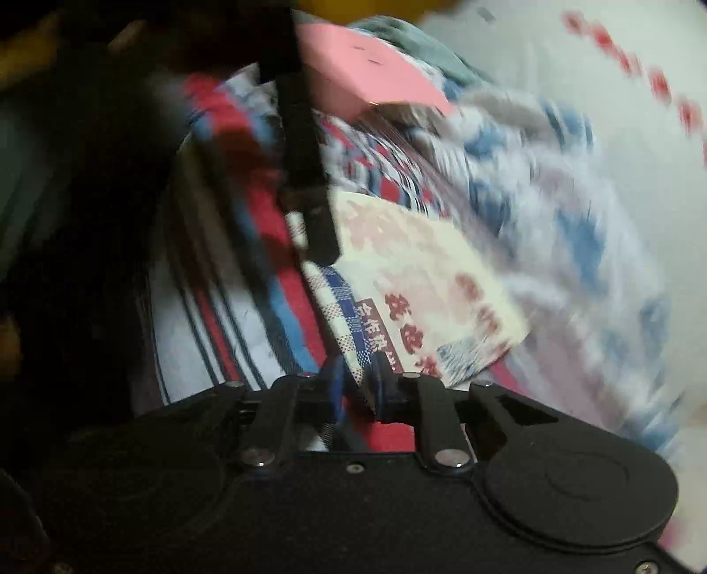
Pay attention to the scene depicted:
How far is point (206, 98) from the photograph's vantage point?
224mm

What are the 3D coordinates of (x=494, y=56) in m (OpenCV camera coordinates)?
(0.698, -1.153, 1.251)

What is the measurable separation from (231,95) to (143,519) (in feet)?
0.990

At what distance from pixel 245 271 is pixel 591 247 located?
33.41 inches

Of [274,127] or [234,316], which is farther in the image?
[274,127]

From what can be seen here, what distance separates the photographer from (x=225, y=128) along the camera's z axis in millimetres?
213

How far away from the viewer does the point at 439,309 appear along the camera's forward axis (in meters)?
0.231

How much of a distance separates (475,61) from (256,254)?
174.1 cm

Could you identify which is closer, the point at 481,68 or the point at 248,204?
the point at 248,204

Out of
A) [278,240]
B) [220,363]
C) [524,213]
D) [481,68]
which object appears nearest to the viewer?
[220,363]

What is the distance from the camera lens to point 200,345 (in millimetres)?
142

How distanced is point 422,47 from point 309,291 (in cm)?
103.5

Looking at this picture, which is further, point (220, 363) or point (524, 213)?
point (524, 213)

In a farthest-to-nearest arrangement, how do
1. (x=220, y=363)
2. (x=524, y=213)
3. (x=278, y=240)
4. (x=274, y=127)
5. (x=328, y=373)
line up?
(x=524, y=213)
(x=274, y=127)
(x=278, y=240)
(x=220, y=363)
(x=328, y=373)

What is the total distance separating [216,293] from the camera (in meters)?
0.155

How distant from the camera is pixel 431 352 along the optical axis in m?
0.206

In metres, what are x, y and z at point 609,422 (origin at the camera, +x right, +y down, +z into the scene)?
(0.530, 0.286, 0.489)

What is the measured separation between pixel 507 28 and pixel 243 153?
1778mm

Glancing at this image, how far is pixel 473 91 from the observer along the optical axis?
76.7 cm

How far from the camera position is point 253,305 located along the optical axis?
0.530ft

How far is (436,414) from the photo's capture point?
7.3 cm

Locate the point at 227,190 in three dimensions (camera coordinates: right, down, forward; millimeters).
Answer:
(-79, -59, 187)
